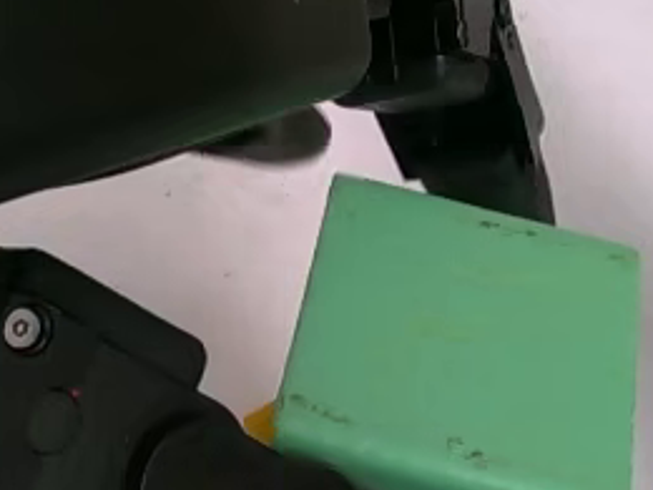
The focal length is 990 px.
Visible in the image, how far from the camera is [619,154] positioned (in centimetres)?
31.0

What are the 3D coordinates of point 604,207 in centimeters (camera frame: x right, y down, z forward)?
(8.3, -1.1, 30.1)

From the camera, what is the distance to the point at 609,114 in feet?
1.037

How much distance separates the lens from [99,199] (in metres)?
0.289

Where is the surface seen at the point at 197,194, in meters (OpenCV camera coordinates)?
(-0.039, -0.015, 0.295)

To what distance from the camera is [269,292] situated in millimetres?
283

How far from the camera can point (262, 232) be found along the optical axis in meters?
0.292

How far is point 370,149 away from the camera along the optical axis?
0.308 metres

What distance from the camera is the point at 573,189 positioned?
0.303 meters

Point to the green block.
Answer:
(473,368)

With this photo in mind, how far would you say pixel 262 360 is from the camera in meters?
0.273
